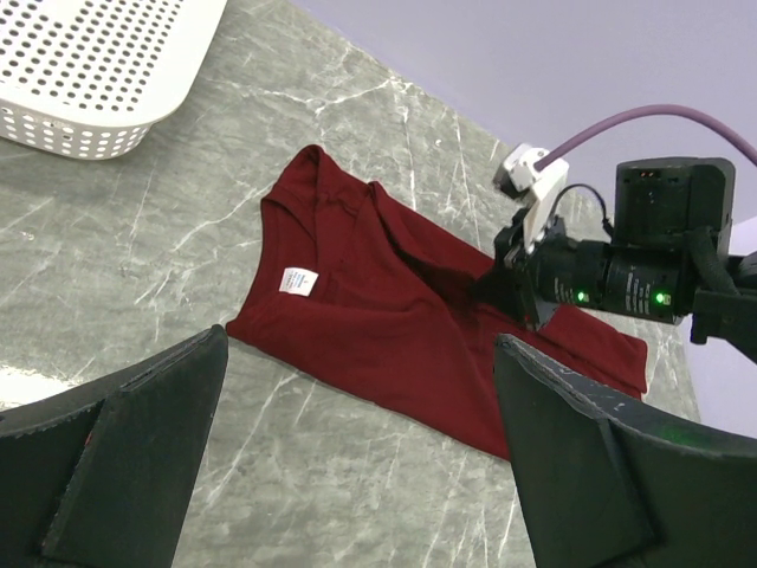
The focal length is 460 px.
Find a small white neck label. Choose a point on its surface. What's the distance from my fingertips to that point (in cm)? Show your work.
Where the fingertips would meet: at (358, 342), depth: about 14.9 cm
Small white neck label: at (298, 281), depth: about 43.1 cm
Ahead = object depth - fingertip depth = 43.1 - 14.9 = 28.2 cm
Right of the fingertips: about -6.7 cm
Down from the fingertips: about -2.3 cm
Distance = sqrt(ahead^2 + right^2 + down^2) = sqrt(28.2^2 + (-6.7)^2 + (-2.3)^2) = 29.1 cm
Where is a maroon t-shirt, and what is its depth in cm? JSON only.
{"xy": [387, 328], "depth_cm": 46.9}
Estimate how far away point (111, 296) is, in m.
0.351
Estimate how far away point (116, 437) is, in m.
0.088
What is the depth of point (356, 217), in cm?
50.4
